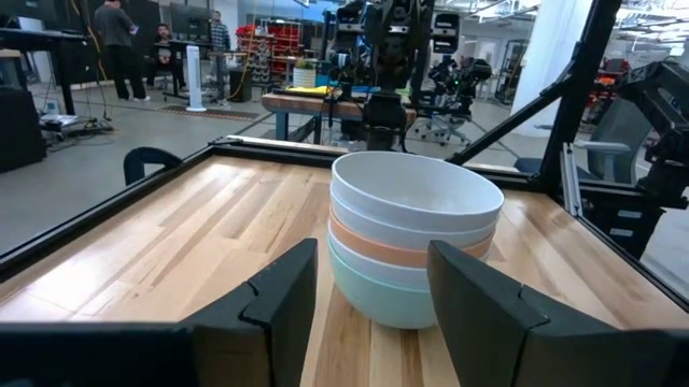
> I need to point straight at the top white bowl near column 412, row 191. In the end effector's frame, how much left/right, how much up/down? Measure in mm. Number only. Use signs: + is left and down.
(-58, 65)
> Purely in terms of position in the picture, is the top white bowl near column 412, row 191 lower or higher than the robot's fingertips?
higher
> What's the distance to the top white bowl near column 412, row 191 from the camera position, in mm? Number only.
366
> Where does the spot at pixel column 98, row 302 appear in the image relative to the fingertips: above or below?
below
